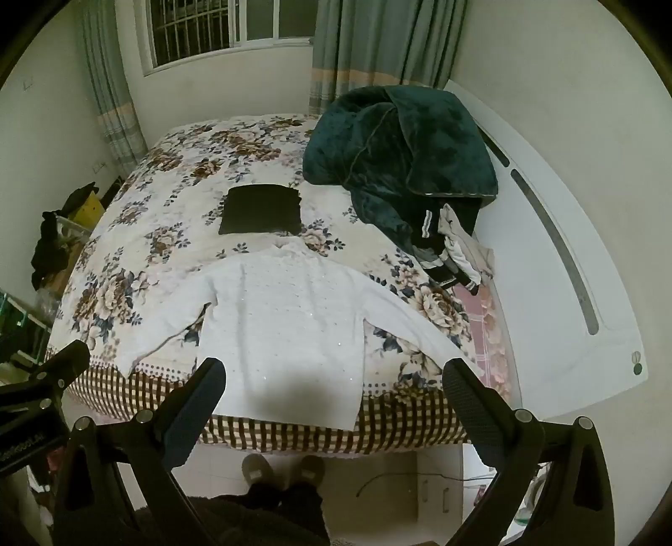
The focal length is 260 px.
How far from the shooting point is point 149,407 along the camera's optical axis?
41.5 centimetres

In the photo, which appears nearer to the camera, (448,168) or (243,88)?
(448,168)

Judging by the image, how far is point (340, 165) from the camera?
0.750 meters

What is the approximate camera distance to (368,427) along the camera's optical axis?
45.1 cm

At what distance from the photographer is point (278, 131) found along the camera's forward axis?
1.004 metres

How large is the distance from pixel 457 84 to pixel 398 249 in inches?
37.46

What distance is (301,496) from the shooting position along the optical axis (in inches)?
20.40

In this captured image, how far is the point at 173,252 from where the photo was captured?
0.636 meters

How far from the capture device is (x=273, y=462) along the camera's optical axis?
67.9 cm

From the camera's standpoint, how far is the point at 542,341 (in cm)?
46.2

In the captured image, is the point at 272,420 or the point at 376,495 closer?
the point at 272,420

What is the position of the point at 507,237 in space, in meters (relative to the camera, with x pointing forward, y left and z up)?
(0.632, -0.524, 0.136)

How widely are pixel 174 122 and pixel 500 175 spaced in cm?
178.0

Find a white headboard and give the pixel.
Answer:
(559,235)

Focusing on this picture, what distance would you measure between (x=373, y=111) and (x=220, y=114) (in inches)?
40.44

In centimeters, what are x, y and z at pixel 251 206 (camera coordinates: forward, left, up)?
(73.6, 24.4, 23.3)

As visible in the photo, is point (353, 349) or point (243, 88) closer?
point (353, 349)

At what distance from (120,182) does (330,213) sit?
1795mm
